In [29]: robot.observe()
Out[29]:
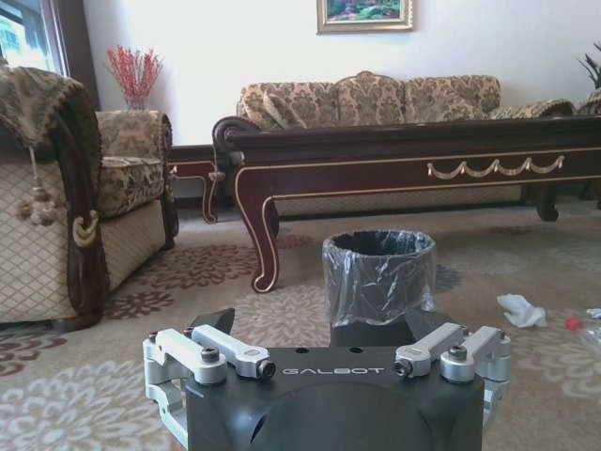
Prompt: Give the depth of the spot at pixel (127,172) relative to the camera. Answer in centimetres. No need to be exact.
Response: 122 centimeters.

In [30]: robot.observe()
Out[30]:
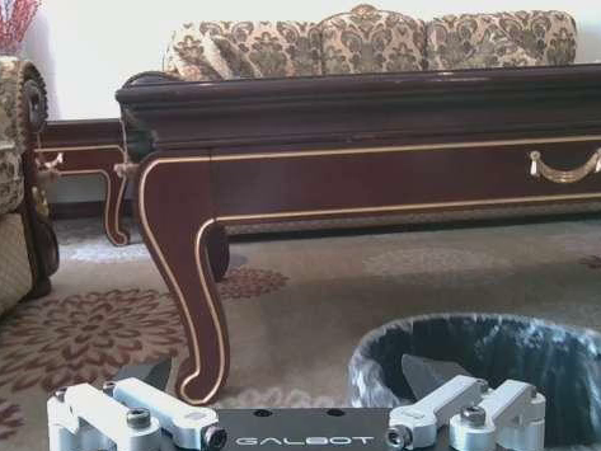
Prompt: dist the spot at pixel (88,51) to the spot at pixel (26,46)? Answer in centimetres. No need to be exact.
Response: 31 centimeters.

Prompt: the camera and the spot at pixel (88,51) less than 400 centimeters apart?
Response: Yes.

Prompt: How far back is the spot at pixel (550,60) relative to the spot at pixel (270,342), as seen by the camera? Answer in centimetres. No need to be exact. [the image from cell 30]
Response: 150 centimeters.

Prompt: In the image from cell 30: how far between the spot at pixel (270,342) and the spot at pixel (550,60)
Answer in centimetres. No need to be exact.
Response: 223 centimeters.

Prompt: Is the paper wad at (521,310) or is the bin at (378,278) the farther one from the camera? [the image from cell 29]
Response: The paper wad.

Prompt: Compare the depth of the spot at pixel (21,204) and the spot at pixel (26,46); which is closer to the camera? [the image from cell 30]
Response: The spot at pixel (21,204).

